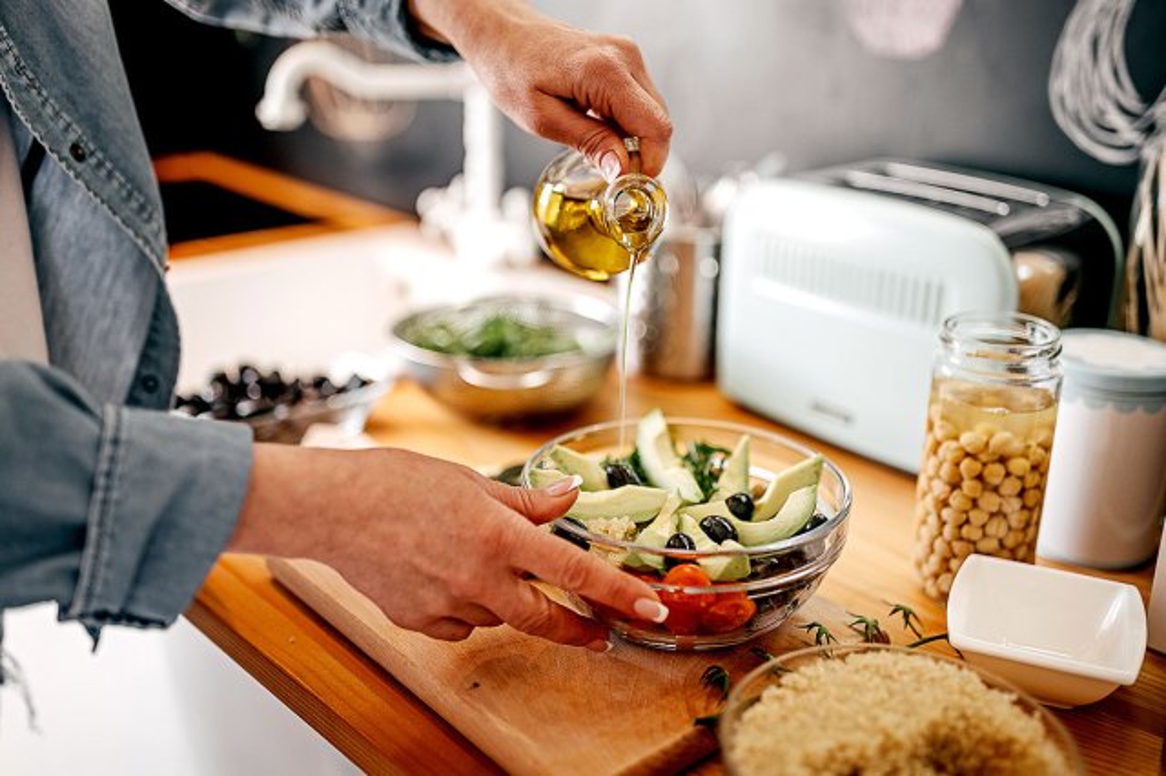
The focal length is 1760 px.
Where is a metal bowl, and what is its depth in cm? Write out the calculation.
Location: (512, 372)
Edge pixels: (403, 363), (614, 352)
Size in the image = sqrt((614 - 403)^2 + (363 - 352)^2) = 211 px
Actual size: about 16.5 cm
Depth = focal length * actual size / size in the image = 1760 * 16.5 / 211 = 137.6 cm
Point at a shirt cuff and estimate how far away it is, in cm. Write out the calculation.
Location: (157, 514)
Edge pixels: (95, 638), (197, 421)
Size in the image = sqrt((197 - 95)^2 + (638 - 421)^2) = 240 px
Actual size: about 11.9 cm
Depth = focal length * actual size / size in the image = 1760 * 11.9 / 240 = 87.3 cm
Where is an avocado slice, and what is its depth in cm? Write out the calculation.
Location: (620, 503)
Edge pixels: (567, 510), (665, 500)
Size in the image = sqrt((665 - 567)^2 + (510 - 500)^2) = 99 px
Actual size: about 5.9 cm
Depth = focal length * actual size / size in the image = 1760 * 5.9 / 99 = 104.9 cm
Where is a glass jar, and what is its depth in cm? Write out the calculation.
Location: (984, 443)
Edge pixels: (944, 596), (1010, 316)
Size in the image = sqrt((1010 - 944)^2 + (596 - 316)^2) = 288 px
Actual size: about 17.6 cm
Depth = focal length * actual size / size in the image = 1760 * 17.6 / 288 = 107.6 cm
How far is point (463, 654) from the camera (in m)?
1.019
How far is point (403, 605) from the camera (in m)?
0.927
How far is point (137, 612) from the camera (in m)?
0.882
